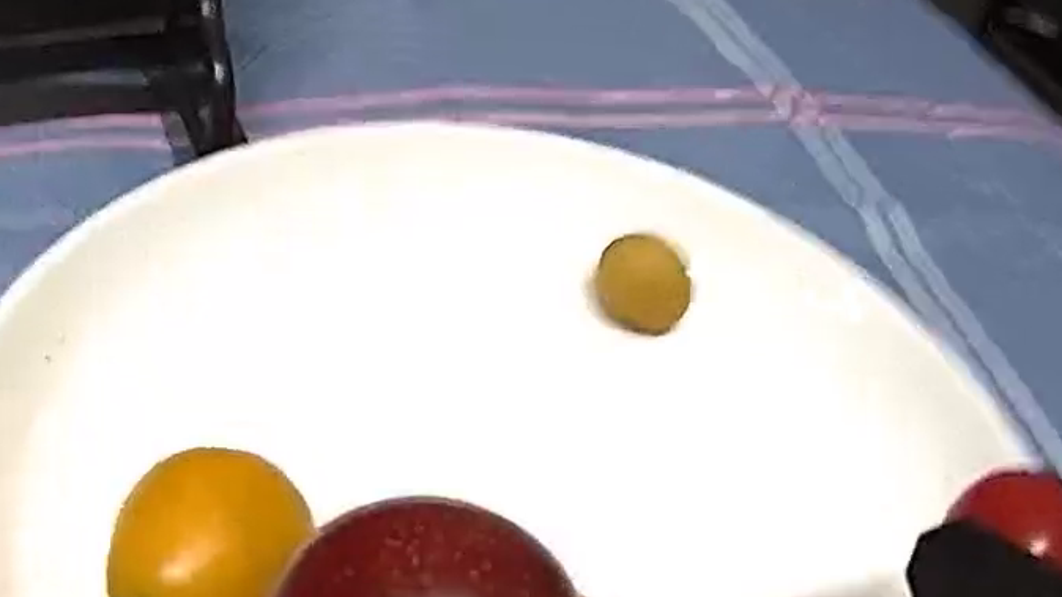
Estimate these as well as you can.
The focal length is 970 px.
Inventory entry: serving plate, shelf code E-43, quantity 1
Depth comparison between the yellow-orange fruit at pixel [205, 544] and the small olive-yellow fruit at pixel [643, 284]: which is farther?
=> the small olive-yellow fruit
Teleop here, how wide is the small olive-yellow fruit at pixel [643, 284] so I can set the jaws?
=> approximately 2.7 cm
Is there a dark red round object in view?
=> Yes
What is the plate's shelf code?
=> The plate's shelf code is E-43.
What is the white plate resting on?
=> a blue striped cloth
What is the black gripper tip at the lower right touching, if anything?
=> It appears to be touching or right in front of a shiny red round object.
